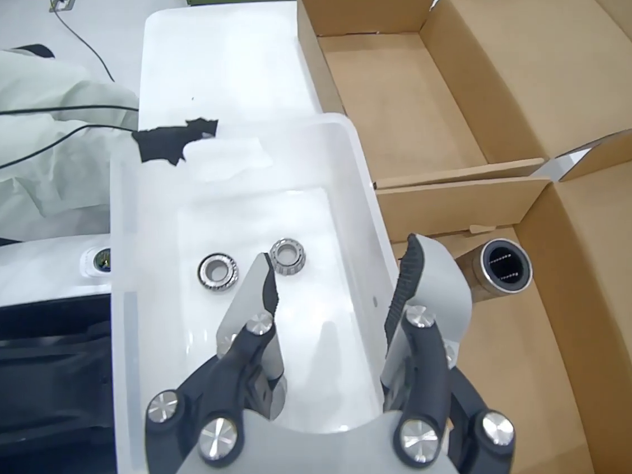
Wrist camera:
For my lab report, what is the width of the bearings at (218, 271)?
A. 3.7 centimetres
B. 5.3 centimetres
A.
